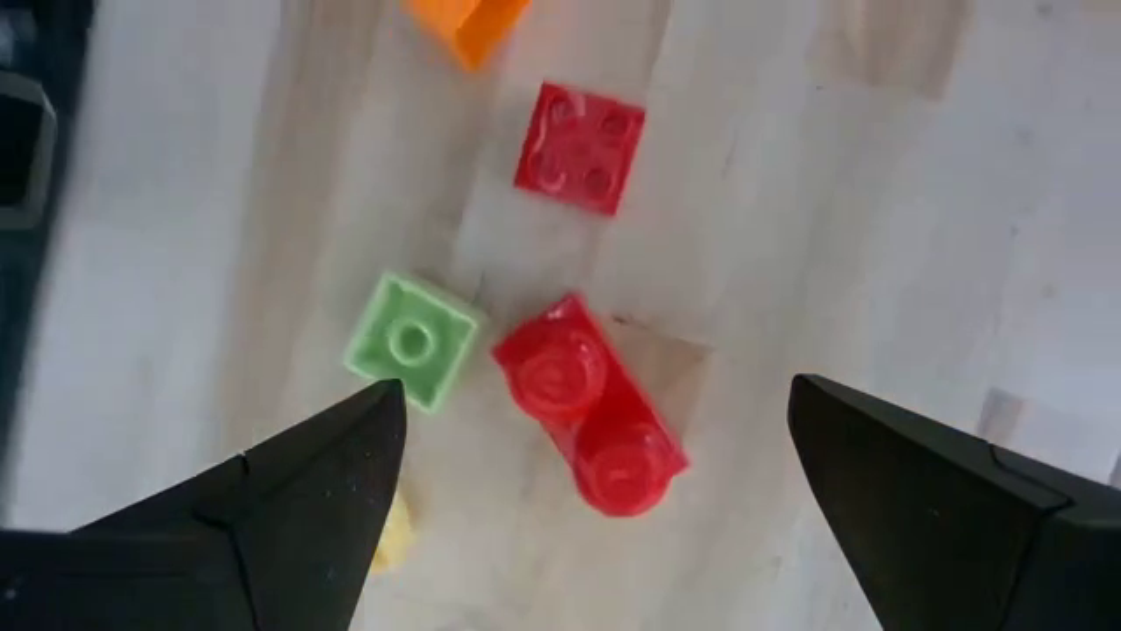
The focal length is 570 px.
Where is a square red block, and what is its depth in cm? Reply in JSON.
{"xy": [582, 148], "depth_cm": 16.4}
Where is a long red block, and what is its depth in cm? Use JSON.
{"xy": [587, 404], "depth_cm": 15.7}
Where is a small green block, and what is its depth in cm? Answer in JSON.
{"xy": [408, 342], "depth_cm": 17.2}
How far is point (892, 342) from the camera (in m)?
0.18
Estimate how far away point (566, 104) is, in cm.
16.2
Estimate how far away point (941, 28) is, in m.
0.17
